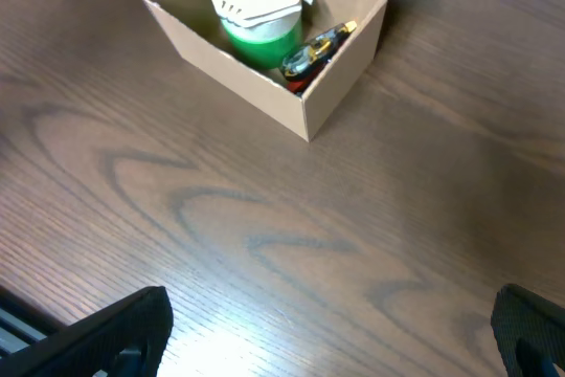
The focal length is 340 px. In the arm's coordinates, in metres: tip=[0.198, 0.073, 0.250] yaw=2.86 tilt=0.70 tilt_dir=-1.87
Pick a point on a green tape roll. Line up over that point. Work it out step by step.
Green tape roll: pixel (264, 42)
Where the gripper would land: (327, 290)
Offset right in the picture: about -0.069 m
Offset up in the picture: about 0.251 m
Picture right, in the arm's axes = (cos(yaw), sin(yaw)) = (cos(2.86), sin(2.86)) = (-0.961, 0.278)
Picture up, in the arm's axes = (-sin(yaw), cos(yaw)) = (-0.278, -0.961)
Move = offset right * picture right + offset up * picture up = -0.069 * (-0.961, 0.278) + 0.251 * (-0.278, -0.961) = (-0.003, -0.260) m
Goal = tip + move = (0.198, 0.073) + (-0.003, -0.260) = (0.195, -0.187) m
Length of the move = sqrt((-0.003)^2 + (-0.260)^2) = 0.260 m
Lined up before the move (within 0.02 m)? 0.260 >= 0.02, so no
